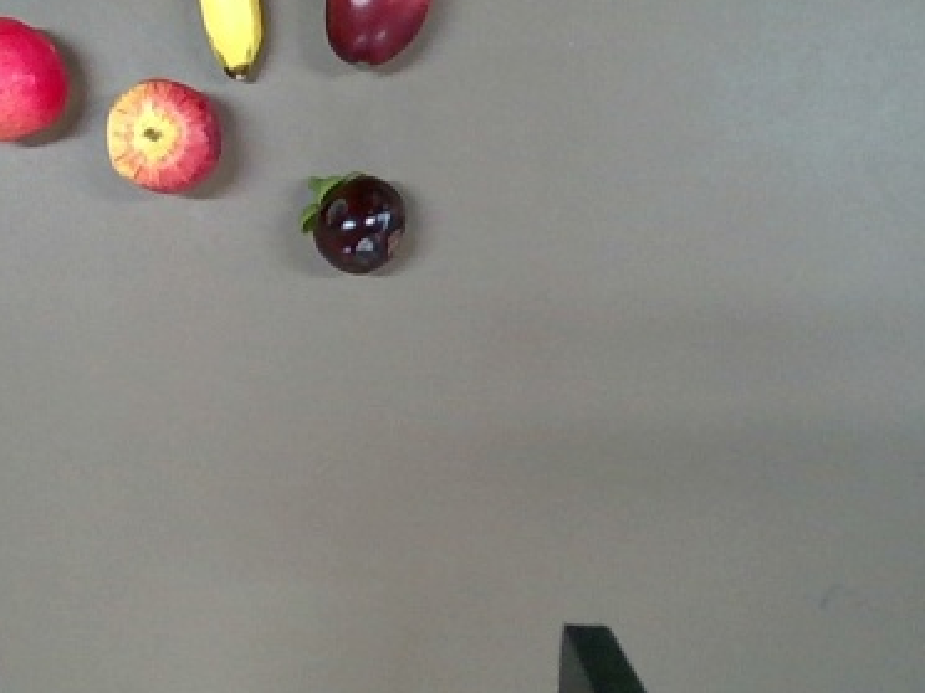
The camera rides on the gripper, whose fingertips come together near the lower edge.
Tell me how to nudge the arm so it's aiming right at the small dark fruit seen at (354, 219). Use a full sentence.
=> In its own frame, the gripper should go toward the small dark fruit seen at (354, 219) by 2.0cm to the right and 8.0cm up.
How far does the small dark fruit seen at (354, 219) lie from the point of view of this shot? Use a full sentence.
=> The camera depth at the small dark fruit seen at (354, 219) is 58.4cm.
